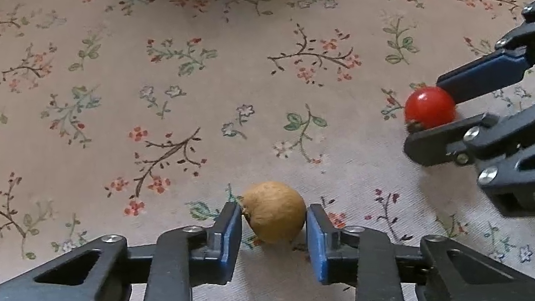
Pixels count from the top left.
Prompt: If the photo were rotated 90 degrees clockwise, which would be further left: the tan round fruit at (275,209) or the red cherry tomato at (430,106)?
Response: The tan round fruit

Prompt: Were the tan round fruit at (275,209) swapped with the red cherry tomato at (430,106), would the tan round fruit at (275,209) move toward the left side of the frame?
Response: No

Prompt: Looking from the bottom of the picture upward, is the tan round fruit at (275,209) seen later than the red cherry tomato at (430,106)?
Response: No

